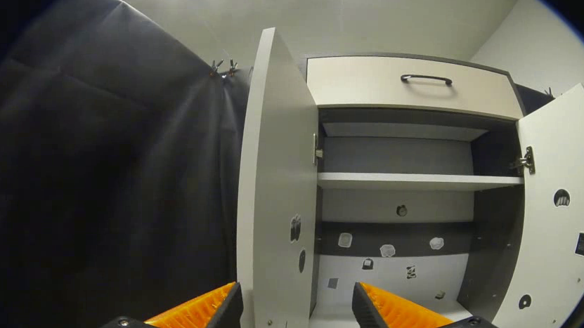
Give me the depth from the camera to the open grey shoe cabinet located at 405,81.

15.4in or so.

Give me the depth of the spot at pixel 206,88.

34.0in or so.

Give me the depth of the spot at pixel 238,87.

35.2in or so.

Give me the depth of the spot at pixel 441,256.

20.3in or so.

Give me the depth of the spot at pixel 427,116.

15.5in or so.

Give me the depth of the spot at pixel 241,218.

6.3in or so.

